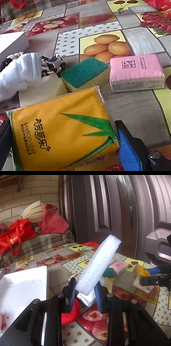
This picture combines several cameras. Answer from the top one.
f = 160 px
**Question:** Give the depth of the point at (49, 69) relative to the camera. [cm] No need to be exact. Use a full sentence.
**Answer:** The range from the camera to the point at (49, 69) is 23 cm.

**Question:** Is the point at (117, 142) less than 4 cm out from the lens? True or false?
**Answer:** False.

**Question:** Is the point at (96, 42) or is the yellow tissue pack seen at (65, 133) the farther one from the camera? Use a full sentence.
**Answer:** Looking at the point at (96, 42) and the yellow tissue pack seen at (65, 133), the one further back is the point at (96, 42).

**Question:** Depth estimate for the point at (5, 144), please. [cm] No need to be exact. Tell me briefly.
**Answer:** The point at (5, 144) sits 8 cm from the camera.

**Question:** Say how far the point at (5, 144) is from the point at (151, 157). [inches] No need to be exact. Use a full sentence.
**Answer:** The point at (5, 144) and the point at (151, 157) are 3 in apart.

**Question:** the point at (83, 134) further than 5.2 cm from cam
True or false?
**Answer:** True.

